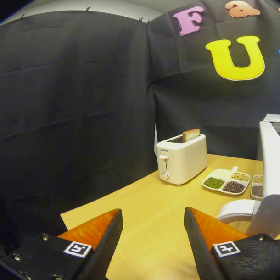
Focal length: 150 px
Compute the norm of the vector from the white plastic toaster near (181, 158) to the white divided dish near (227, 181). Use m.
It's about 0.198 metres.
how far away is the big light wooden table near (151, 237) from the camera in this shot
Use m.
I'd estimate 0.285 metres.
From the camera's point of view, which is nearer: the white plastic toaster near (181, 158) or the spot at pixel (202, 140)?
The nearer one is the white plastic toaster near (181, 158).
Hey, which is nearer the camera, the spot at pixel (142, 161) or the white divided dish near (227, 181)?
The white divided dish near (227, 181) is in front.
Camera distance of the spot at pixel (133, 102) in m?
It's roughly 0.893 metres from the lens.
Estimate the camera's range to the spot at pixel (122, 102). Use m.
Looks like 0.847 metres.
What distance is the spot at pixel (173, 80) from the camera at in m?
The spot at pixel (173, 80) sits about 0.874 metres away.
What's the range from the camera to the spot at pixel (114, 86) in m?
It's 0.800 metres away.
